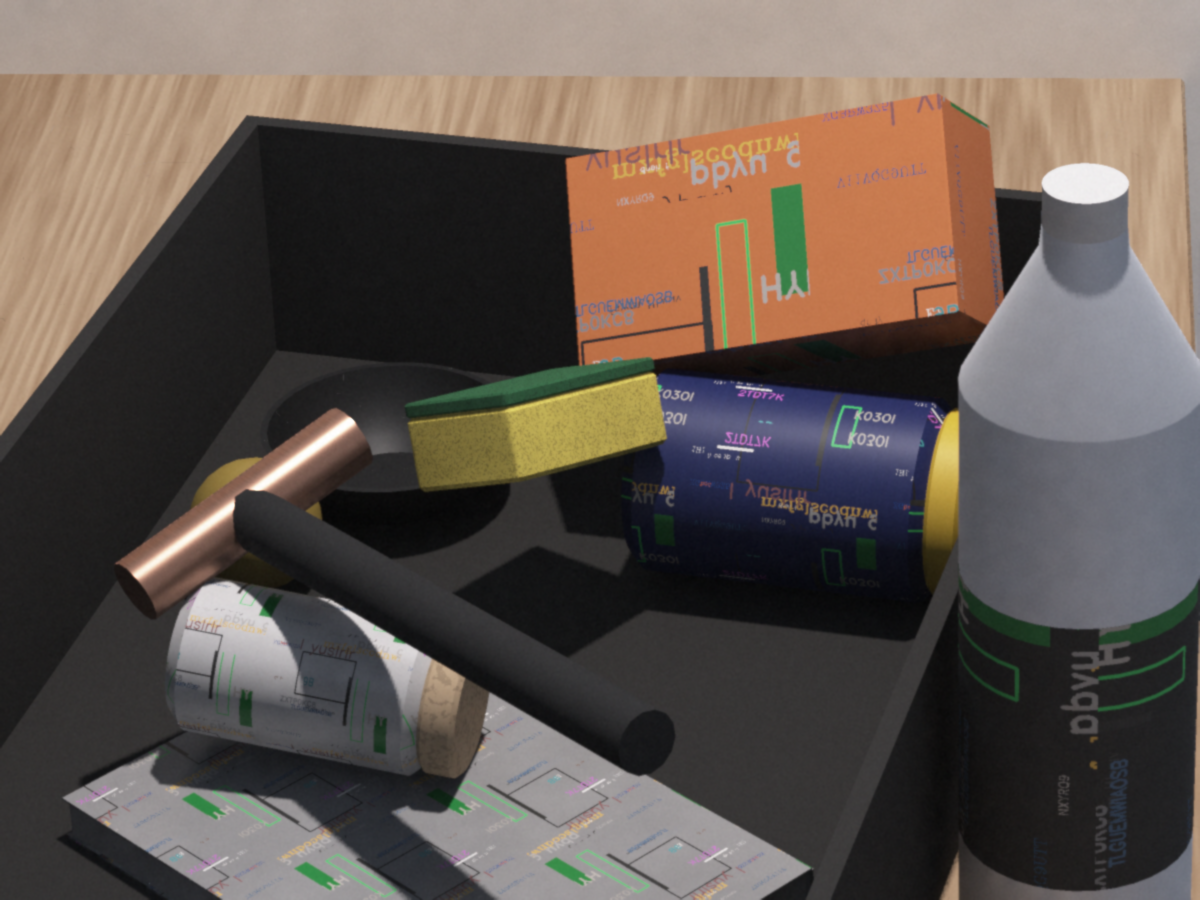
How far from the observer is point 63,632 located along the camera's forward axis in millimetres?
1979

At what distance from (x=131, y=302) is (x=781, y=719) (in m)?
0.335

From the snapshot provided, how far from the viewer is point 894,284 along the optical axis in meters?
1.955

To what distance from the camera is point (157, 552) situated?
1.850m

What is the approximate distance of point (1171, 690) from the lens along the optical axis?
1.721 metres

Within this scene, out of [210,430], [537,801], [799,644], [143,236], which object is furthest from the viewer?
[143,236]

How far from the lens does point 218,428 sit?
84.12 inches

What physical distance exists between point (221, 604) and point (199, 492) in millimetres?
160

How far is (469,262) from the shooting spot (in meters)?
2.148

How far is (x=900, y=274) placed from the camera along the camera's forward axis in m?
1.954

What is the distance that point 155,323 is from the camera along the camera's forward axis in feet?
6.706

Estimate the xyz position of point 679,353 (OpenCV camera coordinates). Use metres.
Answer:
(0.033, -0.040, 1.990)

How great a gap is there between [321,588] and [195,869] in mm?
118

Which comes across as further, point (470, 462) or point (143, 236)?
point (143, 236)

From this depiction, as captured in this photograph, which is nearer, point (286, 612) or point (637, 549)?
point (286, 612)

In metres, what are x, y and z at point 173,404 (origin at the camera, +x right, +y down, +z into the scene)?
(-0.187, -0.020, 2.077)

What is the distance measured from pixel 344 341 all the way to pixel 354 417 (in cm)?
8.5
